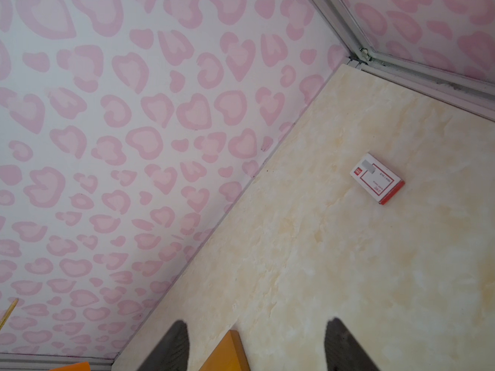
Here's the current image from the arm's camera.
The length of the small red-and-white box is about 2.7 inches.
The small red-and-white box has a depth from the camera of 14.1 inches.
